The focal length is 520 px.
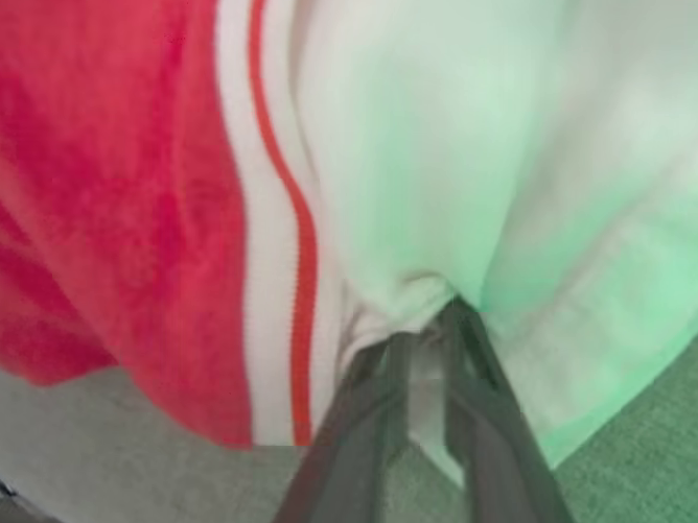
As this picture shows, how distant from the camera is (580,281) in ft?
0.254

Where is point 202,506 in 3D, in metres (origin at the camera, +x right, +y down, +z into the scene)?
(-0.032, 0.054, 0.122)

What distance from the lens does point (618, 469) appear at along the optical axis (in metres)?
0.087

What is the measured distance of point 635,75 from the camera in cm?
6.6

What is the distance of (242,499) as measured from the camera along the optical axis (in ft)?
0.385

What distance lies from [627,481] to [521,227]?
4.9 centimetres

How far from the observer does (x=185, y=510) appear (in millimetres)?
124

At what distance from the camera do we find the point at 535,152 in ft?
0.245

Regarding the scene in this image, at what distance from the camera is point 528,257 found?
0.262 feet

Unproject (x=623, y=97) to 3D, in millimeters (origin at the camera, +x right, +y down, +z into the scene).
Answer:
(39, -23, 68)

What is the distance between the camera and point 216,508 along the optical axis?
0.121 meters

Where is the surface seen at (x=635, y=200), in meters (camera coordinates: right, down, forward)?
(0.042, -0.009, 0.070)

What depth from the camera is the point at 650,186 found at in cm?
6.9
